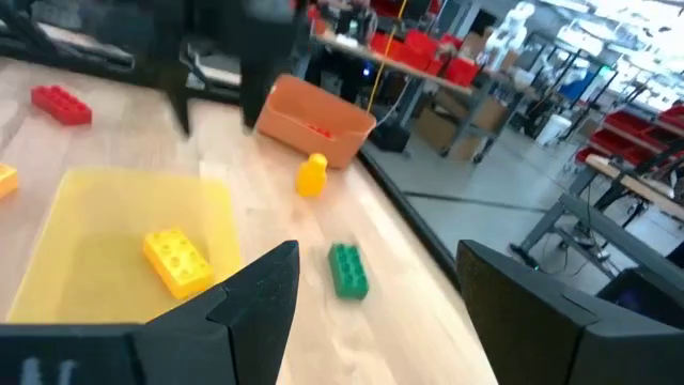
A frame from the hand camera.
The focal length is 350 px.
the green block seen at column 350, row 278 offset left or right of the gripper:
left by 0.004 meters
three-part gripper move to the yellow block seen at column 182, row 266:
left by 0.146 meters / down by 0.102 meters / forward by 0.152 meters
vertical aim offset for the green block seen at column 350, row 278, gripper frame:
down by 0.153 meters
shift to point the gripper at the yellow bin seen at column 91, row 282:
left by 0.209 meters / down by 0.103 meters
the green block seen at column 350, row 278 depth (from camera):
0.360 meters
